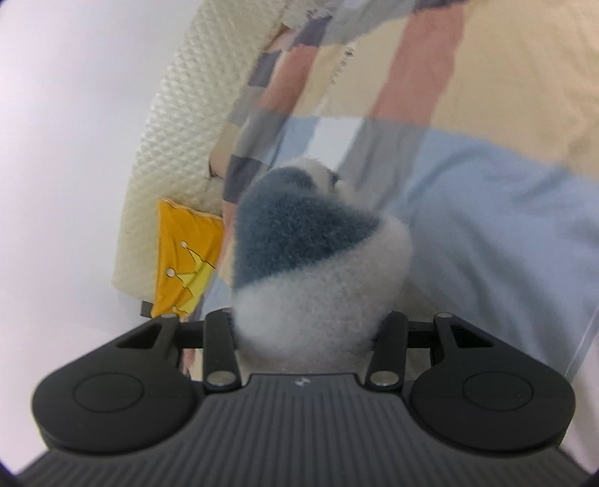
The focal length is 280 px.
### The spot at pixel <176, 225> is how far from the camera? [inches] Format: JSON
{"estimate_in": 42.3}

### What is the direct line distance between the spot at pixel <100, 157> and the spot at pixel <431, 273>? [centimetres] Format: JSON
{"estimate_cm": 145.0}

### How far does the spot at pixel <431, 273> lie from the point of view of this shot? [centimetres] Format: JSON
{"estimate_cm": 22.8}

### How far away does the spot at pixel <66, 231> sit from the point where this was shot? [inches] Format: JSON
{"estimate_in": 44.6}

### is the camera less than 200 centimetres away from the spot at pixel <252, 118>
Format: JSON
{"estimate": true}

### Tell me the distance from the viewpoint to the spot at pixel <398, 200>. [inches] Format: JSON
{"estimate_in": 11.7}

